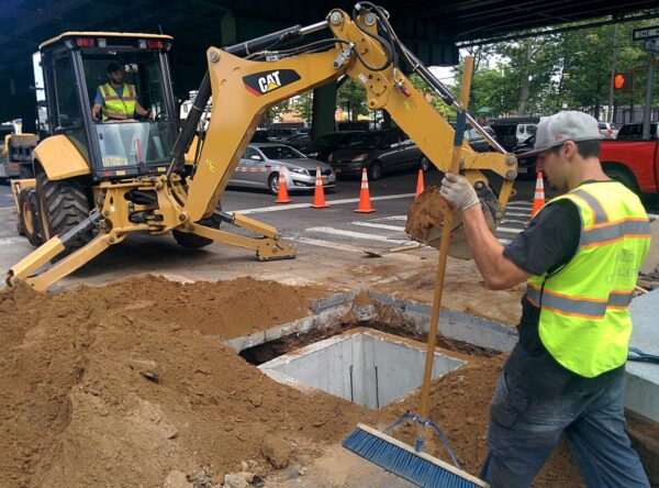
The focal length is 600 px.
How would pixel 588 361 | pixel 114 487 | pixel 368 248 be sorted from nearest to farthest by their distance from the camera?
pixel 588 361 < pixel 114 487 < pixel 368 248

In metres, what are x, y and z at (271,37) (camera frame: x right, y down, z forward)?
(-0.64, -2.29, 6.62)

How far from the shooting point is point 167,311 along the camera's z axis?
18.9ft

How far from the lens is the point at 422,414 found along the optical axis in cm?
306

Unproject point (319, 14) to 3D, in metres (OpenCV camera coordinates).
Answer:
(-0.37, -8.20, 21.31)

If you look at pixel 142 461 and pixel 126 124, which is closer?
pixel 142 461

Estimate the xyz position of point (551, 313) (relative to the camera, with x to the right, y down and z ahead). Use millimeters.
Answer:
(858, 269, 2297)

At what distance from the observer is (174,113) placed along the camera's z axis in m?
8.39

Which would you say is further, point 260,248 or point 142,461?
point 260,248

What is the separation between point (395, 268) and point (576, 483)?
15.7ft

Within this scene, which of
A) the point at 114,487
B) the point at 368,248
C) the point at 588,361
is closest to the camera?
the point at 588,361

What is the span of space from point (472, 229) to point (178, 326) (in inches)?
140

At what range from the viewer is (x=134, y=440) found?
3.40 metres

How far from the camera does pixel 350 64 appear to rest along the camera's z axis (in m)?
5.97

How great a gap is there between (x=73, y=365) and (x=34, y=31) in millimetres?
24463

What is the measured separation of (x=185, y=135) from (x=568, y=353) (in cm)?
617

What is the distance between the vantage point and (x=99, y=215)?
24.7 feet

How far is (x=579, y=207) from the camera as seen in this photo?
7.22ft

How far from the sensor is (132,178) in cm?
785

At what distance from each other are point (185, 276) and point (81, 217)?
1660 millimetres

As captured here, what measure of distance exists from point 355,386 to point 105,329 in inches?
105

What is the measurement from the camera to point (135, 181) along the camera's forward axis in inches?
305

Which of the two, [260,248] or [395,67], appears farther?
[260,248]
